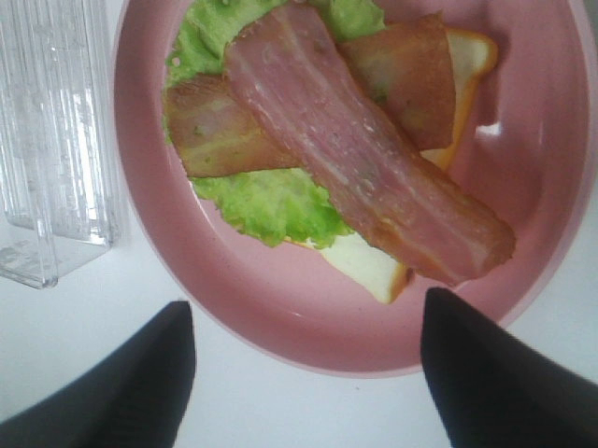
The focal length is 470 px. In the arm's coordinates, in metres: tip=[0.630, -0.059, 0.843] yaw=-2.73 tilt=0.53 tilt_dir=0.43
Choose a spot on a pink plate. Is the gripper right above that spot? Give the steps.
Pink plate: at (526, 159)
Spot straight below the gripper: (386, 234)
Error right in the picture ≈ 0.041 m
Error up in the picture ≈ 0.030 m
Picture right, in the arm's axes = (cos(yaw), sin(yaw)) = (cos(-2.73), sin(-2.73)) = (-0.916, -0.400)
Picture up, in the arm's axes = (-sin(yaw), cos(yaw)) = (0.400, -0.916)
Move = error right × picture right + error up × picture up = 0.041 × (-0.916, -0.400) + 0.030 × (0.400, -0.916) = (-0.026, -0.044) m
New position = tip + move = (0.630, -0.059) + (-0.026, -0.044) = (0.604, -0.103) m
Distance to move = √((-0.026)² + (-0.044)²) = 0.051 m
Lined up (within 0.02 m)? 0.051 ≥ 0.02, so no
